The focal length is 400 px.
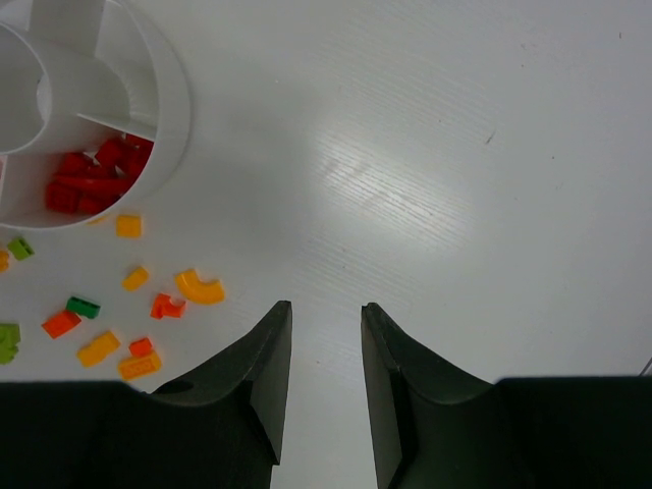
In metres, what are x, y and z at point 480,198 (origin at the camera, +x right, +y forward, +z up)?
(0.127, 0.344, 0.044)

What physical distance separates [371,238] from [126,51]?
22.6cm

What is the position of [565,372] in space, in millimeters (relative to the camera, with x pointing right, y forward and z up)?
(234, 399, -124)

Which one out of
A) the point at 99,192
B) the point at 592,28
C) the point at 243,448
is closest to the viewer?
the point at 243,448

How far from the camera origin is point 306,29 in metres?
0.30

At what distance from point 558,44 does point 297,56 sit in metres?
0.21

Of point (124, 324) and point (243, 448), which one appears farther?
point (124, 324)

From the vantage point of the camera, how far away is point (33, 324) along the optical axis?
0.34 meters

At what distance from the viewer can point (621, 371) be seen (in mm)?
405

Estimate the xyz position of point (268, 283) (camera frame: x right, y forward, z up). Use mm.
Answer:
(-56, 347, -30)

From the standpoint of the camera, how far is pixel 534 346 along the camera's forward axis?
15.28 inches

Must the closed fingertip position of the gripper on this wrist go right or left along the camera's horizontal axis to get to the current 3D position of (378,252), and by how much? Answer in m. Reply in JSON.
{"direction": "right", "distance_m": 0.042}

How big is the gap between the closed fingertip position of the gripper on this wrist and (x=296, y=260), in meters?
0.20

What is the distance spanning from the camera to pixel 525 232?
357mm

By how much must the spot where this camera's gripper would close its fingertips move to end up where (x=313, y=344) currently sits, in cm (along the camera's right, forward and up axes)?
(-1.5, 21.7, -6.5)

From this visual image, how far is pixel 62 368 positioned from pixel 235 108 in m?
0.27

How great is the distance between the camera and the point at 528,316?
1.242ft

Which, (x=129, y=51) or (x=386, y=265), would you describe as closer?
(x=129, y=51)

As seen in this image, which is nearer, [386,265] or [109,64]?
[109,64]

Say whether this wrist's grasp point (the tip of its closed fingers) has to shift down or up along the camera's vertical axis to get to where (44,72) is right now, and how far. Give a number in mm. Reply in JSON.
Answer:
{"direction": "up", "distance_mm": 104}

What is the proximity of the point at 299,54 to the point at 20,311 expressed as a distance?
310 mm

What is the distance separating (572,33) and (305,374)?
1.199ft

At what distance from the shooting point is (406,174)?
0.33m

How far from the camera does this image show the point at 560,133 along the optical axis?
33.6 cm

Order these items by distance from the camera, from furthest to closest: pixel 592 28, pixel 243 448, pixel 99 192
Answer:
pixel 592 28, pixel 99 192, pixel 243 448

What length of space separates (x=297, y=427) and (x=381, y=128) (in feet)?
0.94

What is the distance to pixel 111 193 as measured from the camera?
266mm
